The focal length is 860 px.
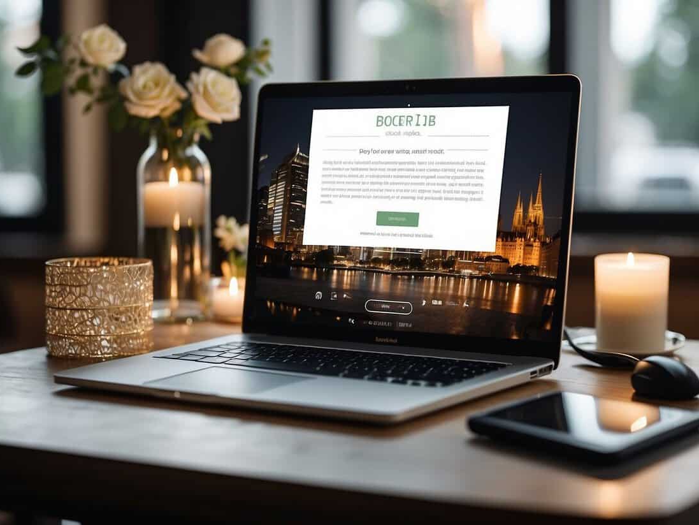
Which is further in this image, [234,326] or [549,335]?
[234,326]

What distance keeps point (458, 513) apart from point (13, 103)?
10.4 ft

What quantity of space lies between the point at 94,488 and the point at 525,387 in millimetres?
437

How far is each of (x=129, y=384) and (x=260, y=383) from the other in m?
0.12

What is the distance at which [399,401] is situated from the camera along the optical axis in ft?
2.39

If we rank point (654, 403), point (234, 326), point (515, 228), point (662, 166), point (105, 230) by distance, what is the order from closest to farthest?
1. point (654, 403)
2. point (515, 228)
3. point (234, 326)
4. point (662, 166)
5. point (105, 230)

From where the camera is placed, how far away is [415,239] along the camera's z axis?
1.02m

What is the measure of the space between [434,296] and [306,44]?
2085 millimetres

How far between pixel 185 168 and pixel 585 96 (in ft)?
5.35

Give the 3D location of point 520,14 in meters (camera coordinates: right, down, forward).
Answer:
(0.53, -0.77, 2.69)

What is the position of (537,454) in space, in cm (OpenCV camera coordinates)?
(14, 14, 63)

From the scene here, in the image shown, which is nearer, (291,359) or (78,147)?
(291,359)

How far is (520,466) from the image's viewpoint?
0.61 m

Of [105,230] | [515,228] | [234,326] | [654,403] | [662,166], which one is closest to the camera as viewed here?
[654,403]

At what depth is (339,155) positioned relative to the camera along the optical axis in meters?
1.08

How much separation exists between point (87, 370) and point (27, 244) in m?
2.46

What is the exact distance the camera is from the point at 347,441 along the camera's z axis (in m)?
0.66

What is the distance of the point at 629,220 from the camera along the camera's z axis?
103 inches

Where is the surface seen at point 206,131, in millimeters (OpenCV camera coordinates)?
(-231, -212, 1392)

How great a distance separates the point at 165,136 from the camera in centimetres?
136

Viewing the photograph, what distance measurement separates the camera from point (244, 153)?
9.58 ft

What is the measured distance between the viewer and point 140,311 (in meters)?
1.04

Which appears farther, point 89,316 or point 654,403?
point 89,316
